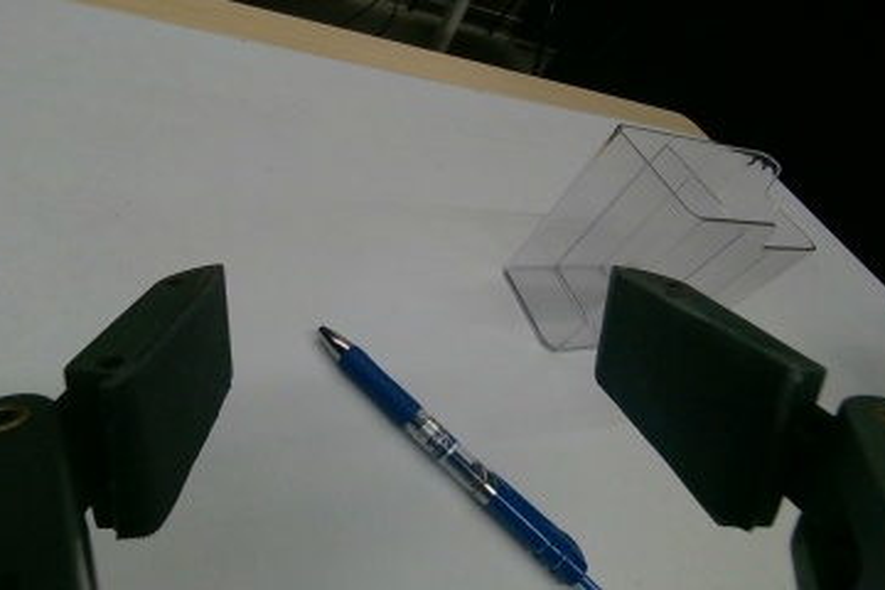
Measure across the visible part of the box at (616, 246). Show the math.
Actual size ≈ 16.5 cm
Endpoints: (516, 300), (773, 164)
Apparent size = √((773 - 516)² + (300 - 164)²) = 291 px
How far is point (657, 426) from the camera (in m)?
0.094
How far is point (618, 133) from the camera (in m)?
0.240
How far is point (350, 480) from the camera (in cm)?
20.0
